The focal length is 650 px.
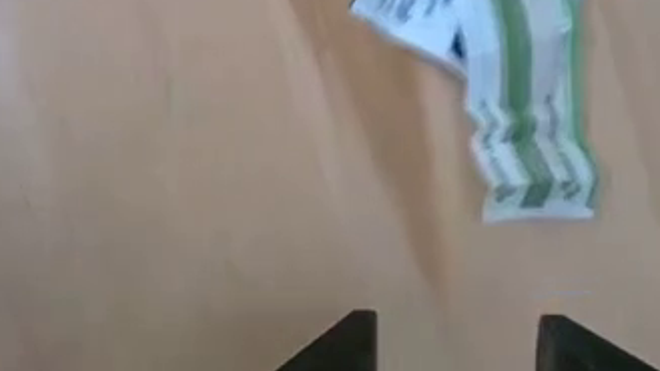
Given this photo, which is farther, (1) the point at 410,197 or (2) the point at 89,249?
(1) the point at 410,197

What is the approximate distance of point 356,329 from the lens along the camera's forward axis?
0.096 meters

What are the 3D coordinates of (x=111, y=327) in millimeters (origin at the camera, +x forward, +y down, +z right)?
(112, 24, -36)

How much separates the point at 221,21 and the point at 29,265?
54mm

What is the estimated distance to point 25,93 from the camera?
0.112m

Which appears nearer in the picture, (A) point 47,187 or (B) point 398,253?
(A) point 47,187

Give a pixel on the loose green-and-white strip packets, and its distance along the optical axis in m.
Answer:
(494, 37), 0.146 m

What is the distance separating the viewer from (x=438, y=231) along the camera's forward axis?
0.453 feet

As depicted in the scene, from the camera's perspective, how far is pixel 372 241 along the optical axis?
13.2 centimetres

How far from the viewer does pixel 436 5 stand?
0.141m

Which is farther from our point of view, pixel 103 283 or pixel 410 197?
pixel 410 197

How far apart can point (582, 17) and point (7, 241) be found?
136 millimetres

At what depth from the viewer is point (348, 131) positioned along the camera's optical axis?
133mm

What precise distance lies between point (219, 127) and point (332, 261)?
0.033 m

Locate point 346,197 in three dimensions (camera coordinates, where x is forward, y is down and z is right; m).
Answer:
(0.131, 0.003, 0.004)

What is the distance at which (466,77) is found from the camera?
0.143m

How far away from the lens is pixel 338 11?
13.5cm

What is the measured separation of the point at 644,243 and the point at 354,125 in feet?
0.286
